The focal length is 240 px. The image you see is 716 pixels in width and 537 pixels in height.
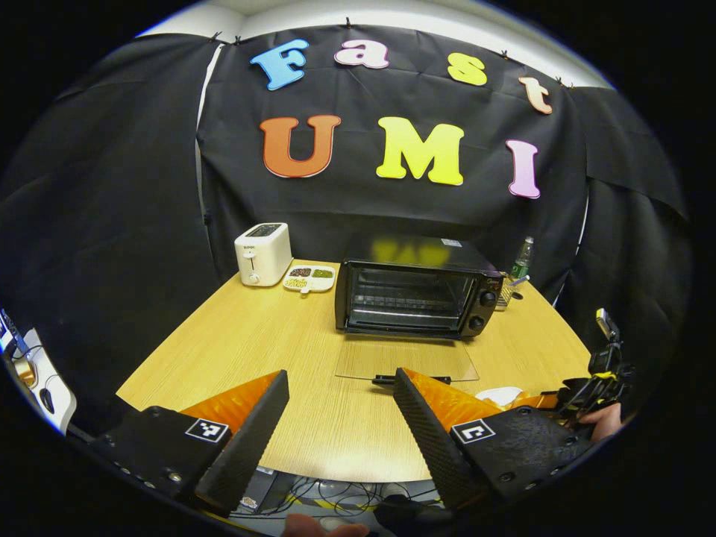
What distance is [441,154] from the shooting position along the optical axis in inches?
28.17

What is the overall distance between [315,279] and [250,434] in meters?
0.59

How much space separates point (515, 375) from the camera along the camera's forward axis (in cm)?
35.5

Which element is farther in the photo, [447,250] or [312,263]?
[312,263]

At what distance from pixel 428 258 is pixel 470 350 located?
24.0cm

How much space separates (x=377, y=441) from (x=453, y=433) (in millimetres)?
279

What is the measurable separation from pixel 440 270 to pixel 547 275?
2.832 feet

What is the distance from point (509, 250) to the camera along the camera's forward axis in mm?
825

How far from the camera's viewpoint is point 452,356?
0.42m

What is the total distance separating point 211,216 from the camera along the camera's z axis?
0.79 metres

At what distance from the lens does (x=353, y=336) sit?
0.48 meters

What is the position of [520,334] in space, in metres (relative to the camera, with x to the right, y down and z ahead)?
(0.406, 0.181, 0.470)

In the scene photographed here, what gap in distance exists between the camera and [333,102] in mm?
652

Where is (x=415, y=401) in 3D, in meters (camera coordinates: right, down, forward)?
(0.030, 0.076, 0.101)

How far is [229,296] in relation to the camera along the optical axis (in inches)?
22.34

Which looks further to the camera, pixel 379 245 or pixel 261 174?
pixel 261 174

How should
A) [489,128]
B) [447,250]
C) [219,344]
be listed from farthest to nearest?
[489,128] > [447,250] > [219,344]

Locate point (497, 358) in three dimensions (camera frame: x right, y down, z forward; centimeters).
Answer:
(29.5, 21.1, 40.7)

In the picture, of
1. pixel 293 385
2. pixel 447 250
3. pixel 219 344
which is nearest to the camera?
pixel 293 385

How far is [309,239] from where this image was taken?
2.814 ft

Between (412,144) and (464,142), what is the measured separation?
7.86 inches

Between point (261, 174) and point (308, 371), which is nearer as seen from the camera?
point (308, 371)

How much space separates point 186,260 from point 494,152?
4.070ft
